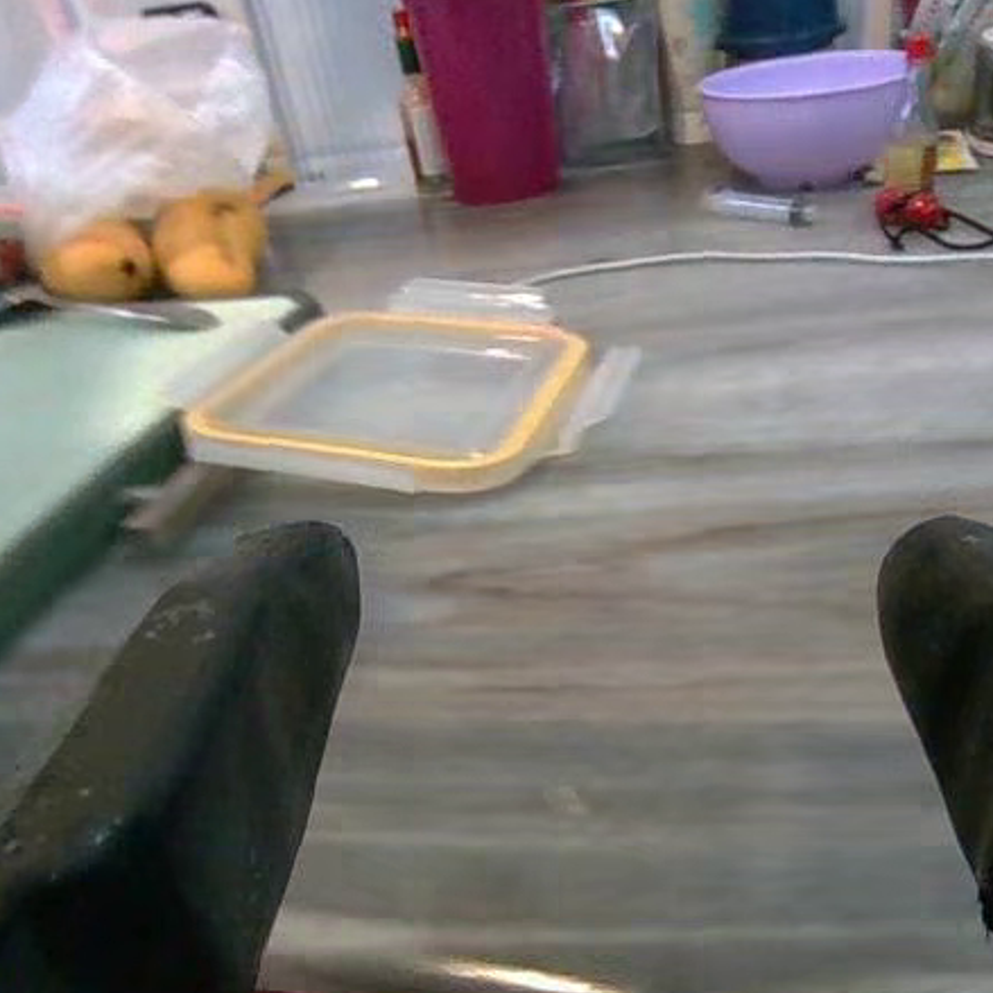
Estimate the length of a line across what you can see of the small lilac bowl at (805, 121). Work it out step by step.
Actual span ≈ 10.3 cm
Opposite edges: (716, 133), (902, 109)
Span in the image = √((902 - 716)² + (133 - 109)²) = 188 px
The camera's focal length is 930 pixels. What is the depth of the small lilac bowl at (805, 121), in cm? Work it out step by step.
Distance from the camera = focal length · actual span / span in the image = 930 · 10.3 / 188 = 51.0 cm
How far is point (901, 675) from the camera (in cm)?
9.9
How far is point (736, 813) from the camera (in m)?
0.188
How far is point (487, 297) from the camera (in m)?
0.438
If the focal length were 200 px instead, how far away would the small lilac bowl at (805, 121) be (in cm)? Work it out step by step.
Distance from the camera = focal length · actual span / span in the image = 200 · 10.3 / 188 = 11.0 cm
